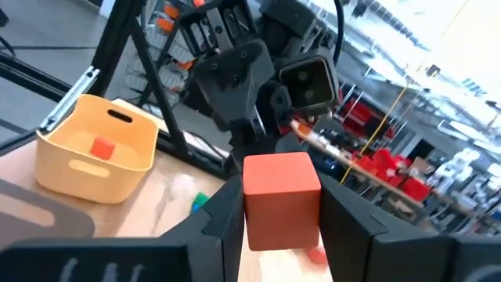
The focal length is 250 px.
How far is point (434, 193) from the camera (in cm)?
301.6
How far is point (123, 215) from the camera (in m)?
0.367
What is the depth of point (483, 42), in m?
3.482
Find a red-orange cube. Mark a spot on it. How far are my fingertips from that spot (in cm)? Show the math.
Where the fingertips would meet: at (275, 185), depth ≈ 10.9 cm
Red-orange cube: at (280, 178), depth ≈ 9.4 cm
Ahead = object depth − fingertip depth = 9.4 − 10.9 = -1.5 cm
Right of the fingertips ≈ 0.0 cm
Down from the fingertips ≈ -0.5 cm
Distance = √(ahead² + right² + down²) = √((-1.5)² + 0.0² + (-0.5)²) = 1.6 cm
